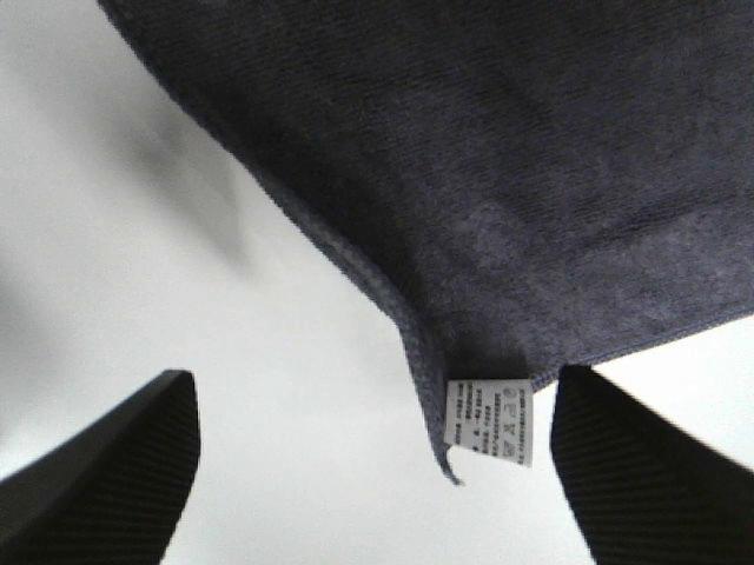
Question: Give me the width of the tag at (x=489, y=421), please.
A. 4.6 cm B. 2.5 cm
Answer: B

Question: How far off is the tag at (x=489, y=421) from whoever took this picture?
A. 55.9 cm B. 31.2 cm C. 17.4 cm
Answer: C

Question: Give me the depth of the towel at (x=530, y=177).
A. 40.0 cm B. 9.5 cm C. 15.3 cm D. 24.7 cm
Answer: C

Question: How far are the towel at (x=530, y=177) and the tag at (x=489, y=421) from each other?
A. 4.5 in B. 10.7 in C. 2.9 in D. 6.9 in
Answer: C

